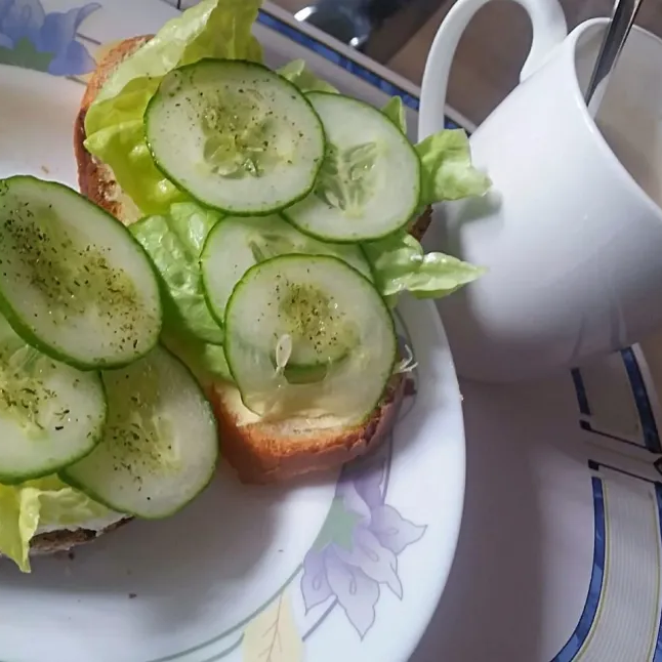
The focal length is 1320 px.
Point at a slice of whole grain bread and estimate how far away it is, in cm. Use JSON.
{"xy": [235, 420], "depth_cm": 32.1}
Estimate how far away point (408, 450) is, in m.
0.327
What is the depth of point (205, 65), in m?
0.334
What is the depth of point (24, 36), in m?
0.357
